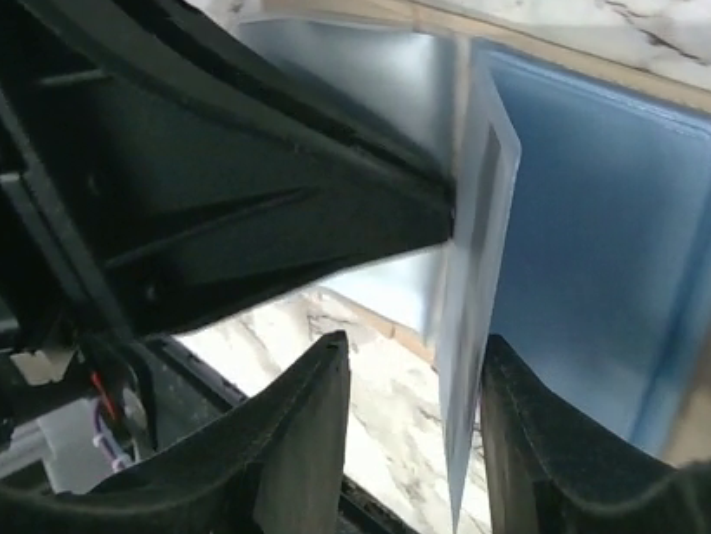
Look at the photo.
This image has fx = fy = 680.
I'd like to know the distance between the spot at pixel column 541, row 71 and the spot at pixel column 623, row 214. I need it in centimetres.
About 4 centimeters.

Which is nearer to us in this shot, the spot at pixel column 581, row 446 or the spot at pixel column 623, row 214?
The spot at pixel column 581, row 446.

Estimate depth: the spot at pixel column 541, row 71. I need it in centimetres.
About 14 centimeters.

Give me the depth of the spot at pixel column 581, row 364. I need it in centimetres.
About 16 centimeters.

How far off is the spot at pixel column 30, row 345 from whoever took this picture? I need it in centimetres.
About 15 centimeters.

Could you estimate how far the spot at pixel column 151, row 155 is from the camera? I need it in centimetres.
About 15 centimeters.

Need depth of the spot at pixel column 39, row 169 from the camera. I need it in centimetres.
About 14 centimeters.

